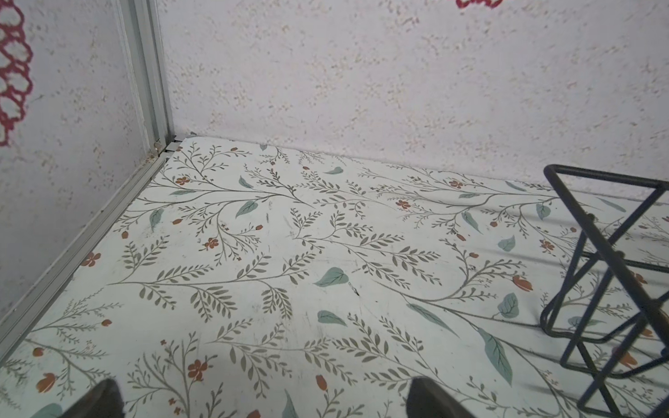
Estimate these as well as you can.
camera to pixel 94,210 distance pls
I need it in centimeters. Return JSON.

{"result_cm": 31.9}

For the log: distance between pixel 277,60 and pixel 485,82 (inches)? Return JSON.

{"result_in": 10.3}

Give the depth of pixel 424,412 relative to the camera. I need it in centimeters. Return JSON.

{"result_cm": 9.1}

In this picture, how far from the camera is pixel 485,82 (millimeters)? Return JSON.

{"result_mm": 432}

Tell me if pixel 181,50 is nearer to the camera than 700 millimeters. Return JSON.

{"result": true}

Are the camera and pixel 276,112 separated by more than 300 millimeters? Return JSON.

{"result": true}

